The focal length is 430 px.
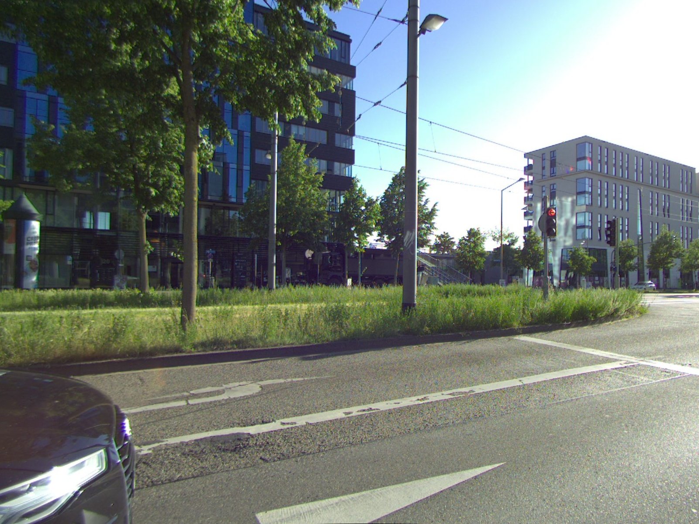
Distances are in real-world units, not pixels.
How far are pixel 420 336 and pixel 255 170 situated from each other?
39.6 m

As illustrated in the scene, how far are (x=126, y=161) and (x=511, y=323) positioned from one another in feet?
45.7

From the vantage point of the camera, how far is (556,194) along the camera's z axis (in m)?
76.1

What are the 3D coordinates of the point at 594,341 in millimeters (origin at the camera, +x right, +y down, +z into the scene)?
(5151, 1606, 8765)

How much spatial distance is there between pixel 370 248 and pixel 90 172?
82.5 feet

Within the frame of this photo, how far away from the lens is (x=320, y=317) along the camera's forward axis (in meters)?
9.75

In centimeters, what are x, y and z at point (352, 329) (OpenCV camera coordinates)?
(7, 127, 838)

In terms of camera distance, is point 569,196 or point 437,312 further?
point 569,196

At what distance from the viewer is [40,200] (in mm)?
37189

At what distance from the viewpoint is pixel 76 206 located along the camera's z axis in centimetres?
3831

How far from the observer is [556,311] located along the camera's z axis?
11406 mm

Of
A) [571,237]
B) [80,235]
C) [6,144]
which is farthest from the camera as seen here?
[571,237]

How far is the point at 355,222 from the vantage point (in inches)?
834

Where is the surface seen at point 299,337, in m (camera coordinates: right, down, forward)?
(-0.91, 1.34, 7.95)

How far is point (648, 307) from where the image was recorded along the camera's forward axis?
56.3 feet

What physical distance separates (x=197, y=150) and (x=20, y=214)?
20.8 meters

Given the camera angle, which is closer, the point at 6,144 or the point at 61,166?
the point at 61,166

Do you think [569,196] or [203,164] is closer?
[203,164]

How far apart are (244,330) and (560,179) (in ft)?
263

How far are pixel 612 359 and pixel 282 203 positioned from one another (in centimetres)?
2657

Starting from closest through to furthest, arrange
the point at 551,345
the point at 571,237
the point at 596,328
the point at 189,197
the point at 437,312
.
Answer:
the point at 189,197
the point at 551,345
the point at 437,312
the point at 596,328
the point at 571,237

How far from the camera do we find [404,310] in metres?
9.61

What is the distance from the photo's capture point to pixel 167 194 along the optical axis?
16.5 metres
